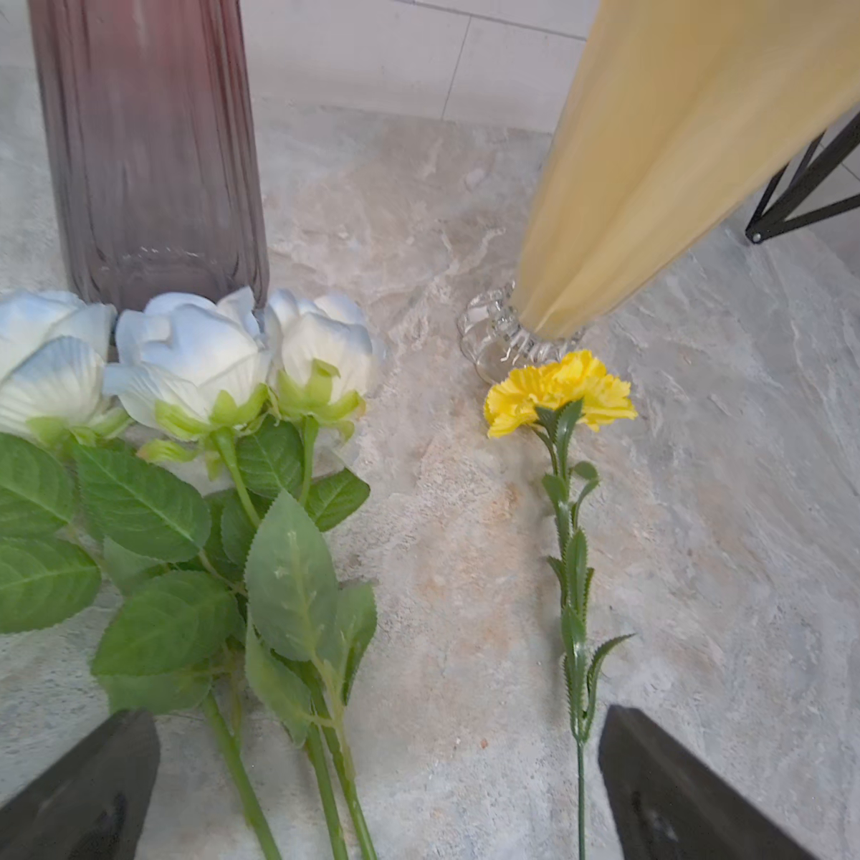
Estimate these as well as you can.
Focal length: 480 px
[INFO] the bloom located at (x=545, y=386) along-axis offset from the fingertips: 169 mm
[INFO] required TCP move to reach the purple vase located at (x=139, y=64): Left: 84 mm, then up: 124 mm, then forward: 143 mm
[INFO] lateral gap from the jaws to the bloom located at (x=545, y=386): Right: 83 mm
